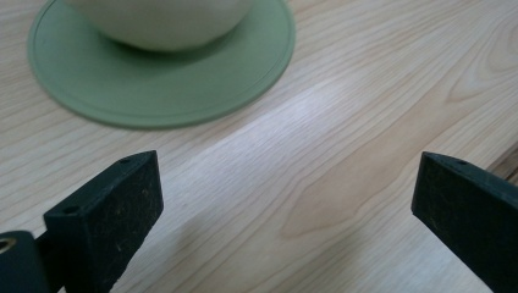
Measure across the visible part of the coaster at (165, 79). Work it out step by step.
Actual size ~ 14.4 cm
Edges: (29, 64), (287, 64)
Size in the image = 287 - 29 = 258 px
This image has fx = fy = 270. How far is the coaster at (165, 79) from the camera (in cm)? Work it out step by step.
Depth = focal length * actual size / size in the image = 270 * 14.4 / 258 = 15.1 cm
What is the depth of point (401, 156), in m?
0.135
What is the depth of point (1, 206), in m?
0.111
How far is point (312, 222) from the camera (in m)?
0.116
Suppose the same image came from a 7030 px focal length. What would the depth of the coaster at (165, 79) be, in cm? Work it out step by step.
Depth = focal length * actual size / size in the image = 7030 * 14.4 / 258 = 392.4 cm
